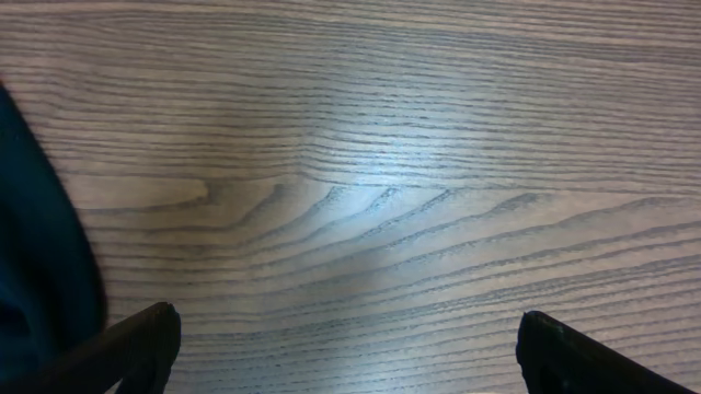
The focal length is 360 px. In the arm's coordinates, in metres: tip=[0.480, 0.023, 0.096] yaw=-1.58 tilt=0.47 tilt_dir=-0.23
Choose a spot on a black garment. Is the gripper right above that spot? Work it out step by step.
Black garment: pixel (52, 294)
Spot straight below the gripper: (328, 259)
Gap right in the picture ≈ -0.127 m
Gap up in the picture ≈ -0.012 m
Picture right, in the arm's axes = (cos(yaw), sin(yaw)) = (cos(-1.58), sin(-1.58)) = (-0.009, -1.000)
Picture up, in the arm's axes = (-sin(yaw), cos(yaw)) = (1.000, -0.009)
Move = gap right × picture right + gap up × picture up = -0.127 × (-0.009, -1.000) + (-0.012) × (1.000, -0.009) = (-0.011, 0.127) m
Goal = tip + move = (0.480, 0.023) + (-0.011, 0.127) = (0.469, 0.150) m
Distance to move = √((-0.011)² + 0.127²) = 0.127 m
Lined up (within 0.02 m)? 0.127 ≥ 0.02, so no
